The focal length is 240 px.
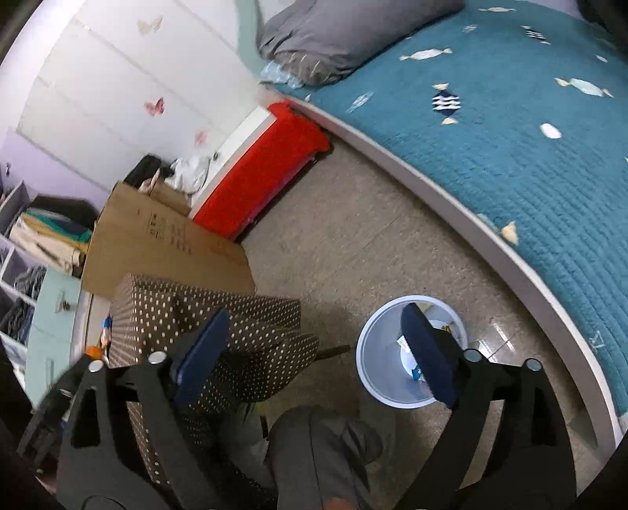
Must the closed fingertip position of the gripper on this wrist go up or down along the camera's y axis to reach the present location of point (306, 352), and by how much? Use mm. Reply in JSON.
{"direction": "down", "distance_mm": 155}

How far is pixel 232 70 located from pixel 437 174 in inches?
49.26

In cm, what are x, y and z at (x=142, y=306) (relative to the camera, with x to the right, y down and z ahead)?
(-22.5, 8.1, 25.1)

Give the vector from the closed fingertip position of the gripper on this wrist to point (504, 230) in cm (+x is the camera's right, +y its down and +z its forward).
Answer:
(26.9, -5.6, 13.8)

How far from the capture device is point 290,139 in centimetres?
110.7

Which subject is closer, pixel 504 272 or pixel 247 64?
pixel 504 272

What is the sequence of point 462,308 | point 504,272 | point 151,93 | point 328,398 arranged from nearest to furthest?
point 504,272, point 462,308, point 328,398, point 151,93

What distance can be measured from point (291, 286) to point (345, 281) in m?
0.272

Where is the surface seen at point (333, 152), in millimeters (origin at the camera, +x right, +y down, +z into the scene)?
(105, -500, 1256)

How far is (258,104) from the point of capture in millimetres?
1218

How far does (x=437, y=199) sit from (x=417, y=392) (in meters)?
0.435

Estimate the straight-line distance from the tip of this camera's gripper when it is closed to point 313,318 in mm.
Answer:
825

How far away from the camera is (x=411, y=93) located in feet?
1.616

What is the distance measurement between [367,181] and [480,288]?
657 mm

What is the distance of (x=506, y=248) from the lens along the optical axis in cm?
26.9

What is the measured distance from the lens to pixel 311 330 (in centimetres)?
89.7

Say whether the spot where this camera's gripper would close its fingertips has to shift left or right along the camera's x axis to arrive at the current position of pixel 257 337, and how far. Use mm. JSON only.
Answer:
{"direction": "left", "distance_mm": 84}

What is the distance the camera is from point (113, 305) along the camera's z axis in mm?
410

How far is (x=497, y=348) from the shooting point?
476 millimetres

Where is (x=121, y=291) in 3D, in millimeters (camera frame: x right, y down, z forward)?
(-397, 96, 373)

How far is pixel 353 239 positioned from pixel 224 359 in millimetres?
730

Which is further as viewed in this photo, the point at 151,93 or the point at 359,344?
the point at 151,93

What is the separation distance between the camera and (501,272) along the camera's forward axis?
0.333 metres

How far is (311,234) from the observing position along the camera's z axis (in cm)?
111.0

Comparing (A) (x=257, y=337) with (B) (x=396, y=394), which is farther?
(B) (x=396, y=394)

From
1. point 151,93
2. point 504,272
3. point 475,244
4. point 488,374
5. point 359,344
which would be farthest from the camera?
point 151,93

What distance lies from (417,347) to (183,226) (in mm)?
1182
